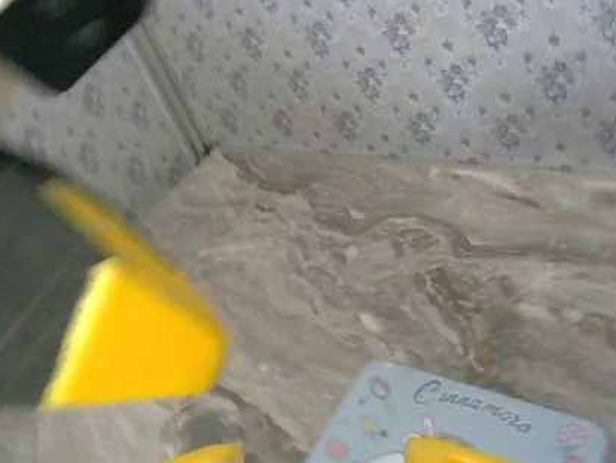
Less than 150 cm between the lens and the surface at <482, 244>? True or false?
True.
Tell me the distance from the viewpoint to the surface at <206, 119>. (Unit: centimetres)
Looks like 94.6 cm.
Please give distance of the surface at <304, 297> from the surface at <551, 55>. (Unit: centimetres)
Just about 34.4 cm.
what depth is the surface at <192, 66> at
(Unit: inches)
Its depth is about 34.7 in.
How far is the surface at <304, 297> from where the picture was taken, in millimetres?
That's 631 mm.
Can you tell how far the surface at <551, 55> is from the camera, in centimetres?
Looks like 54.7 cm.
